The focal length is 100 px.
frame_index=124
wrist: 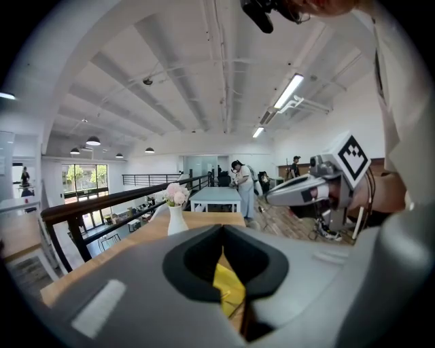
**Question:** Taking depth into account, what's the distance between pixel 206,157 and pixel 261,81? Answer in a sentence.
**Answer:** I get 4.54 meters.

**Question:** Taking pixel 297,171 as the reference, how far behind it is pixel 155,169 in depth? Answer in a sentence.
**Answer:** It's 2.87 meters farther away.

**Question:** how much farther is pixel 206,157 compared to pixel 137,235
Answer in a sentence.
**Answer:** I'd say 5.38 meters.

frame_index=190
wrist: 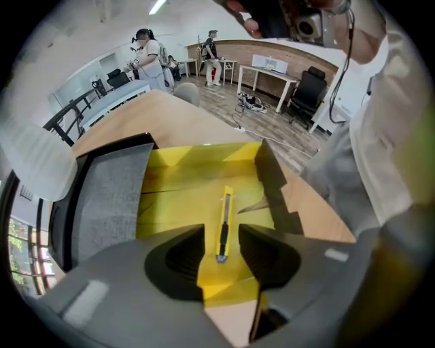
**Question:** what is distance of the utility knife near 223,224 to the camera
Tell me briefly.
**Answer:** 0.13 meters or so.

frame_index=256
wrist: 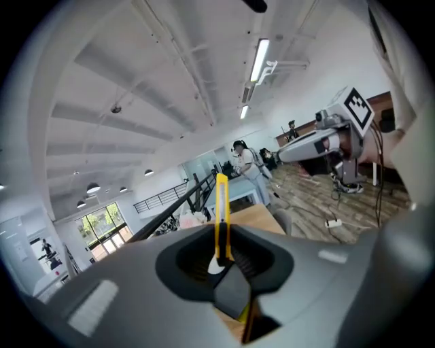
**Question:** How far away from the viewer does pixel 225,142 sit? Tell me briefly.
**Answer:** Close to 5.55 meters.

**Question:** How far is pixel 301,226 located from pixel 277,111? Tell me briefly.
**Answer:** Around 4.67 meters, point to point.

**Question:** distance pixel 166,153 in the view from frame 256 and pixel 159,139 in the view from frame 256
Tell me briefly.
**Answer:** approx 1.29 meters

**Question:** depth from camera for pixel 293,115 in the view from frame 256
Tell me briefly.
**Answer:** Close to 3.05 meters.

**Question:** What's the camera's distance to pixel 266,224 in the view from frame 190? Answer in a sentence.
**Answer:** That's 0.14 meters.

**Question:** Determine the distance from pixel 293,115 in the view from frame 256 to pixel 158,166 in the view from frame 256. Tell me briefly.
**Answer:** About 7.47 meters.

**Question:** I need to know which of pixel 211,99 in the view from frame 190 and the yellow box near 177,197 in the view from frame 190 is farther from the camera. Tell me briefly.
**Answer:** Probably pixel 211,99 in the view from frame 190.

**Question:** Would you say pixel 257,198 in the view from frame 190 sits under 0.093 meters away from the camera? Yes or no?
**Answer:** no

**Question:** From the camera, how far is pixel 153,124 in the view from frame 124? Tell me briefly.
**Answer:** 4.74 meters or so.

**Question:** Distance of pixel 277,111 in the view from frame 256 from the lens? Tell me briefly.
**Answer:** 3.84 meters.

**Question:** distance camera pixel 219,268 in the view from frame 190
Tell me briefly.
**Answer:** Roughly 0.11 meters from the viewpoint.

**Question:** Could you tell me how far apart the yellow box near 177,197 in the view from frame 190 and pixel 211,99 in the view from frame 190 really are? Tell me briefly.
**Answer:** ~2.54 meters

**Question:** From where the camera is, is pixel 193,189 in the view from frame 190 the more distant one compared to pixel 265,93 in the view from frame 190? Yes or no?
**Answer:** no

